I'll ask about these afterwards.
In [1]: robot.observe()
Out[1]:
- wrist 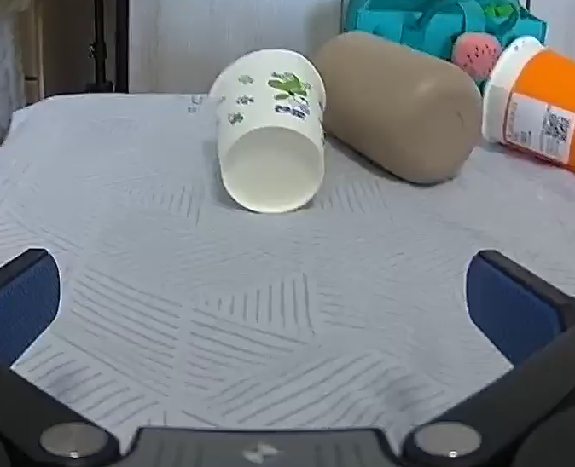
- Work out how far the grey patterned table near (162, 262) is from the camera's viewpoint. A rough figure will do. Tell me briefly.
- About 0.28m from the camera.
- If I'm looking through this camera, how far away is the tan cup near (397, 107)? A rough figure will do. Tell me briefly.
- 0.35m from the camera.
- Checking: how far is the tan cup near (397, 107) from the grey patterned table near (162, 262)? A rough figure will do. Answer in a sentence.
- It comes to 0.16m.
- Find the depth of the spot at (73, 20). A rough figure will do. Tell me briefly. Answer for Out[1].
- 1.17m.
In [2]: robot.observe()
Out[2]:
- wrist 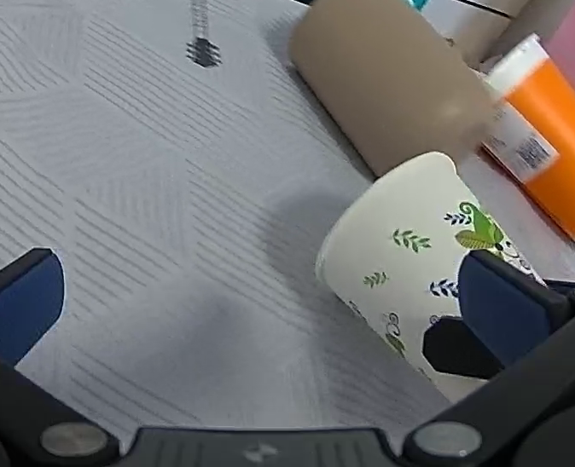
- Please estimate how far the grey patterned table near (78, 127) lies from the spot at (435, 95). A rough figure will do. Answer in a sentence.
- My estimate is 0.17m.
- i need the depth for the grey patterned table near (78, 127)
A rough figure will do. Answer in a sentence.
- That's 0.26m.
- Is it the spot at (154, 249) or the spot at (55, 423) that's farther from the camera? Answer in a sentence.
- That would be the spot at (154, 249).
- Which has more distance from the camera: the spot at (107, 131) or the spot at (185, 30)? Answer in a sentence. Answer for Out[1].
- It's the spot at (185, 30).
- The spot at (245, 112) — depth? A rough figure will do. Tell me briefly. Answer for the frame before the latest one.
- 0.32m from the camera.
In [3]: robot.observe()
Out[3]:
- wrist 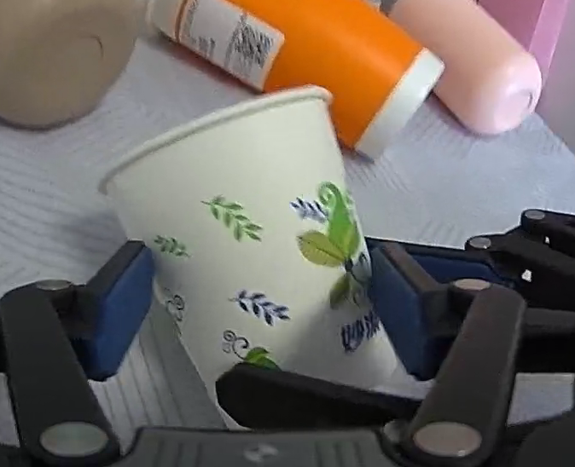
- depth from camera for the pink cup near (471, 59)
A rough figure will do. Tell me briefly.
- 0.35m from the camera.
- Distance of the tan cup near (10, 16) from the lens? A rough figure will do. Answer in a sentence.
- The tan cup near (10, 16) sits about 0.20m away.
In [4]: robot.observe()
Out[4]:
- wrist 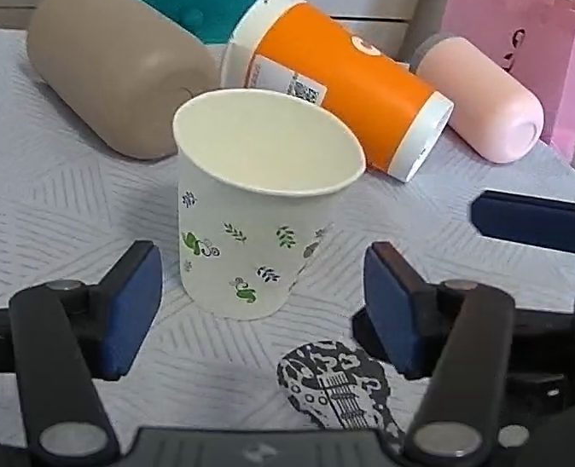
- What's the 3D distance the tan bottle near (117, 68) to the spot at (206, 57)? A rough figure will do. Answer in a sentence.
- I get 0.05m.
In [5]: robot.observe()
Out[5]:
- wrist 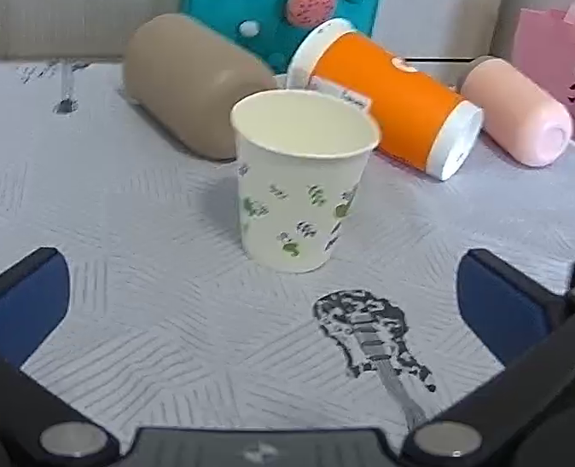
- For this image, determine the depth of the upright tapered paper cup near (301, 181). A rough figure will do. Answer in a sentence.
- I'd estimate 0.30m.
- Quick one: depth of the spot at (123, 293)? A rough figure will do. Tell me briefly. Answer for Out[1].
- 0.25m, roughly.
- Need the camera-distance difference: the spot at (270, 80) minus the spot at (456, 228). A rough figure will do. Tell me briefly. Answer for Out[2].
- by 0.13m
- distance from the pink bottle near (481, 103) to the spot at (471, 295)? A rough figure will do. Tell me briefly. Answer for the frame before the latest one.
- Estimated: 0.36m.
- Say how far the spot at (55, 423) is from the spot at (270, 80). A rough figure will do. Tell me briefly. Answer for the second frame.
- roughly 0.30m
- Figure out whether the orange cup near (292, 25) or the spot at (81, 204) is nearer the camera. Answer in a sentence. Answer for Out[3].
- The spot at (81, 204) is nearer.
